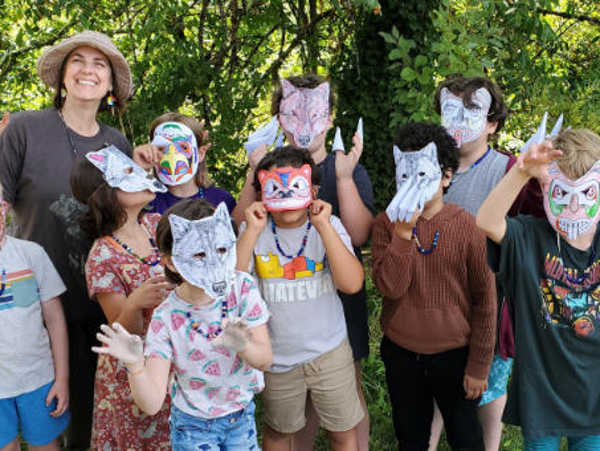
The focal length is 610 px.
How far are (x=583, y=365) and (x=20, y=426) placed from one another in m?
2.30

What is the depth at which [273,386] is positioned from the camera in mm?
2430

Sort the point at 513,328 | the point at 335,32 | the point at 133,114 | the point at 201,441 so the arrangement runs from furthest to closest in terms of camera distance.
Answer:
1. the point at 335,32
2. the point at 133,114
3. the point at 513,328
4. the point at 201,441

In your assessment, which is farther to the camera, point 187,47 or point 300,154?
point 187,47

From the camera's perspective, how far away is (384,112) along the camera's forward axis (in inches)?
244

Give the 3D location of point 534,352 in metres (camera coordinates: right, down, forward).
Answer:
(0.84, 0.45, 2.17)

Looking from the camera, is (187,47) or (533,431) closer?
(533,431)

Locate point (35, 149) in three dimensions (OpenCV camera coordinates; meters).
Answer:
(-1.15, -0.33, 2.67)

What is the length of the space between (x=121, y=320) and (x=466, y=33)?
236 centimetres

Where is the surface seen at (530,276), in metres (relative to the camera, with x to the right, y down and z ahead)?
(0.82, 0.18, 2.15)

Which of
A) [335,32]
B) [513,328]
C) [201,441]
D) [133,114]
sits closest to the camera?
[201,441]

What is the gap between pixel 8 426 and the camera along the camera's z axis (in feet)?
8.01

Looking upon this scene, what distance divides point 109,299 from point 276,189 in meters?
0.76

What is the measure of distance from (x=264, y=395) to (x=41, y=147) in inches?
56.5

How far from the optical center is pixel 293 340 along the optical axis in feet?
7.88

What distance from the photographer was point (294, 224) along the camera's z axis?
8.09ft

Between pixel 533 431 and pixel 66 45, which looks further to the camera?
pixel 66 45

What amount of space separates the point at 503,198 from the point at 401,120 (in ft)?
5.83

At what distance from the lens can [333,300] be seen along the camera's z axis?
8.25 ft

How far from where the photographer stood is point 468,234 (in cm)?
238

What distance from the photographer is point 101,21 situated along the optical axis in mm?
5119

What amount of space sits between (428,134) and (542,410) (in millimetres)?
1117

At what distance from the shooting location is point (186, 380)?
211 centimetres
